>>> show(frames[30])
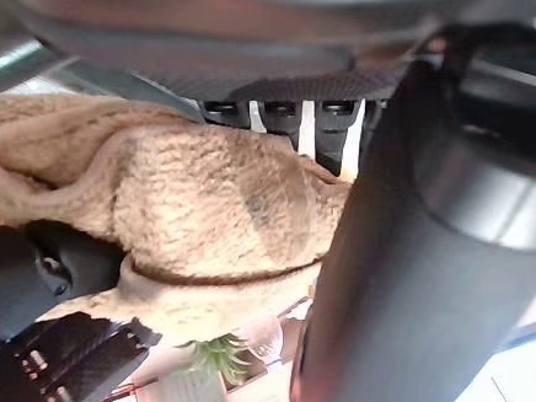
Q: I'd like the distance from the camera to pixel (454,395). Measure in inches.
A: 2.7
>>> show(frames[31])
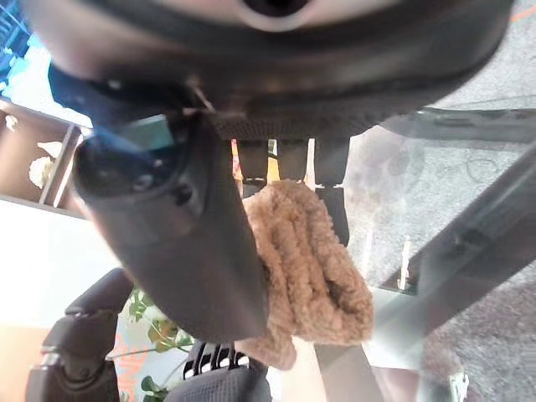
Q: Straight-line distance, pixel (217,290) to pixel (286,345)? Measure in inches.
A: 1.5
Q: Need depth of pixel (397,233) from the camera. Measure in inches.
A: 25.6
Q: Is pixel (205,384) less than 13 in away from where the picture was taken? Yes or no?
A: yes
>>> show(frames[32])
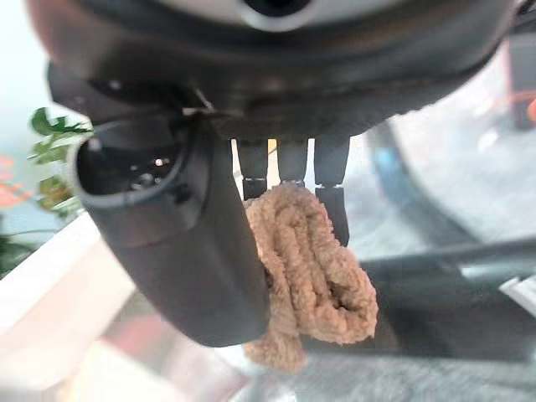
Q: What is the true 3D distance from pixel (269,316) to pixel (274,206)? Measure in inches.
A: 1.6
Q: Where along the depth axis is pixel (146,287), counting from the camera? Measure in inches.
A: 2.6
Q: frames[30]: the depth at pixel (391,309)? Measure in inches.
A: 2.4
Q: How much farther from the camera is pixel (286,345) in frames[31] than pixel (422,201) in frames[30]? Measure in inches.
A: 1.5
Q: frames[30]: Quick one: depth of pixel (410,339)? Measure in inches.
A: 2.4
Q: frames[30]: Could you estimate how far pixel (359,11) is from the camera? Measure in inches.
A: 1.8
